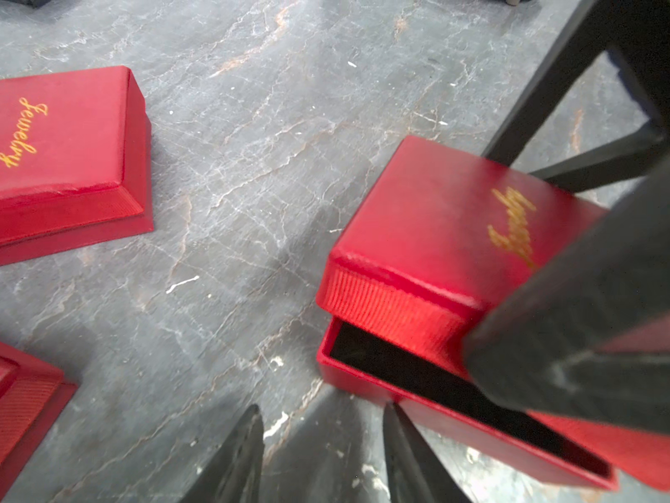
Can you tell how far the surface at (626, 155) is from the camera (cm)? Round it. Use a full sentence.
The estimated depth of the surface at (626, 155) from the camera is 11 centimeters.
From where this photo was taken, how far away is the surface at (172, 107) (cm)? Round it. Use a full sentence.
The surface at (172, 107) sits 19 centimeters from the camera.
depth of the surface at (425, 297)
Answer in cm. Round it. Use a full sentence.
The estimated depth of the surface at (425, 297) from the camera is 6 centimeters.
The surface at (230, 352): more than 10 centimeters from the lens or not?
Yes.
